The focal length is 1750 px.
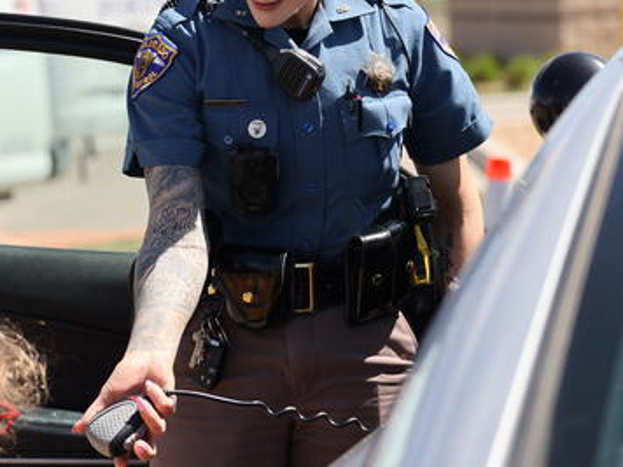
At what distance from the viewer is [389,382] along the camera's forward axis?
278 centimetres

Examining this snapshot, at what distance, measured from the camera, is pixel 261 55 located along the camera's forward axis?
8.92 feet

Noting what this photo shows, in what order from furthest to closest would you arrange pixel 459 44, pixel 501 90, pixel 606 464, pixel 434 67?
pixel 459 44, pixel 501 90, pixel 434 67, pixel 606 464

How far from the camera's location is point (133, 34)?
10.3 ft

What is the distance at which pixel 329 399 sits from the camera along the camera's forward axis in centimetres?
275

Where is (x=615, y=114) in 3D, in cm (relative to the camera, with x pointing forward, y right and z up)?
(198, 34, 13)

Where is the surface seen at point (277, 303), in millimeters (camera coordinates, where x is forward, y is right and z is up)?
(2720, -53, -109)

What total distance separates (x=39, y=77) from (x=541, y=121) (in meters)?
7.25

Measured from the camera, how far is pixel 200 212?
2694 mm

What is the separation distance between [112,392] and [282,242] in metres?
0.43

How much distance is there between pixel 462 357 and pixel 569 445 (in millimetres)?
130

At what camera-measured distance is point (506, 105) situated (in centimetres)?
1942

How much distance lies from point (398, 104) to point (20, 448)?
1032mm

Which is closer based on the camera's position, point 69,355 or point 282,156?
point 282,156

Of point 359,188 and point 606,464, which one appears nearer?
point 606,464

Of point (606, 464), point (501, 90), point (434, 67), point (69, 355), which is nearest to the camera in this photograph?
point (606, 464)

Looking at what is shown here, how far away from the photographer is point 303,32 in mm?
2770

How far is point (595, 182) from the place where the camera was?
189 centimetres

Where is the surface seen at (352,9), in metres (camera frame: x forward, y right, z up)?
(2.81, 0.07, 0.36)

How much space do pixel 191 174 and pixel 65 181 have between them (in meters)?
8.26

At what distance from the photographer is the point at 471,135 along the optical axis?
9.73 ft

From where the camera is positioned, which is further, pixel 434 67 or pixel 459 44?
pixel 459 44

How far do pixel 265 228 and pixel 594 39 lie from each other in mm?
22637
